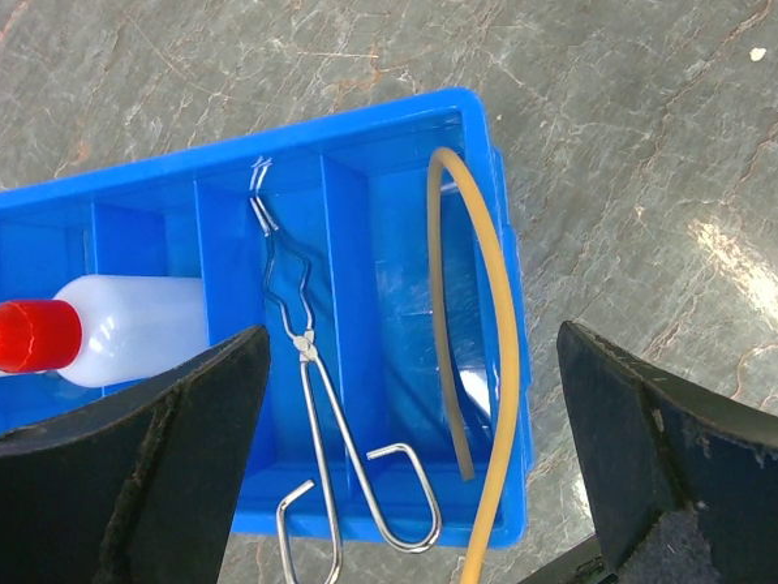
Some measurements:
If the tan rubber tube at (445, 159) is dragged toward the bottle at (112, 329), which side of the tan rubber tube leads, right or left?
left
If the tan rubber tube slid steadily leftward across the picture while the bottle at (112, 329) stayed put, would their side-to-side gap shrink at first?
yes
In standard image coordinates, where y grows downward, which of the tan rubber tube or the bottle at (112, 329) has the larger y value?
the bottle
